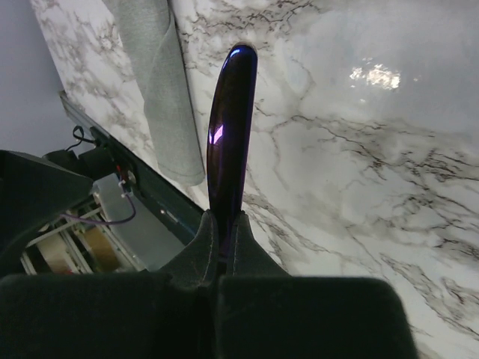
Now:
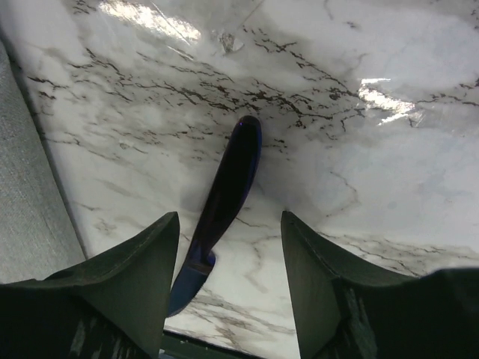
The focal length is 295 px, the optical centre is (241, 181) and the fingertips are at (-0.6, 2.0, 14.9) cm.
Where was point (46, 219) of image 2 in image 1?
[180, 112]
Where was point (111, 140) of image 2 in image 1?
[206, 62]
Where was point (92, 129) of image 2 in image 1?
[199, 56]
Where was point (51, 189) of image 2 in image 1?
[184, 94]
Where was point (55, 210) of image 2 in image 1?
[185, 108]
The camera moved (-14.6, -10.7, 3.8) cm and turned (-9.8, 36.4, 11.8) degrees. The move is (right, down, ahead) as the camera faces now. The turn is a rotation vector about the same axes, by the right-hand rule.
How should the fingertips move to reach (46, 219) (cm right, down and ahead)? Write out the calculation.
In image 1: (180, 112)
Lens distortion: small
Without the rotation = (180, 112) rotated by (9.8, -36.4, -11.8) degrees = (-137, 53)
Shift in x = -137 − 46 = -183 px
Pixels from centre = -137 − 241 = -378 px
Depth = (focal length × move right − pixels from centre × move ahead) / shift = (295 × (-14.6) − (-378) × 3.8) / (-183) = (-4307 − (-1436.4)) / (-183) = -2870.6 / (-183) = 15.7 cm
Right of the camera = (x − centre x) × depth / focal length = (46 − 241) × 15.7 / 295 = -10.4 cm
Down from the camera = (y − centre y) × depth / focal length = (219 − 181) × 15.7 / 295 = 2.0 cm
Offset = (right, down, depth) − fingertips = (-10.4, 2.0, 15.7) − (-0.6, 2.0, 14.9) = (-9.8, 0.0, 0.8) cm
Between the fingers? no
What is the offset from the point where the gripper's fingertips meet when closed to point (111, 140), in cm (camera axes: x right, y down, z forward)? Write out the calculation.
In image 1: (206, 62)
Lens distortion: small
Without the rotation = (206, 62) rotated by (9.8, -36.4, -11.8) degrees = (-108, -31)
Shift in x = -108 − 111 = -219 px
Pixels from centre = -108 − 241 = -349 px
Depth = (focal length × move right − pixels from centre × move ahead) / shift = (295 × (-14.6) − (-349) × 3.8) / (-219) = (-4307 − (-1326.2)) / (-219) = -2980.8 / (-219) = 13.6 cm
Right of the camera = (x − centre x) × depth / focal length = (111 − 241) × 13.6 / 295 = -6.0 cm
Down from the camera = (y − centre y) × depth / focal length = (140 − 181) × 13.6 / 295 = -1.9 cm
Offset = (right, down, depth) − fingertips = (-6.0, -1.9, 13.6) − (-0.6, 2.0, 14.9) = (-5.4, -3.9, -1.3) cm
Between the fingers? no
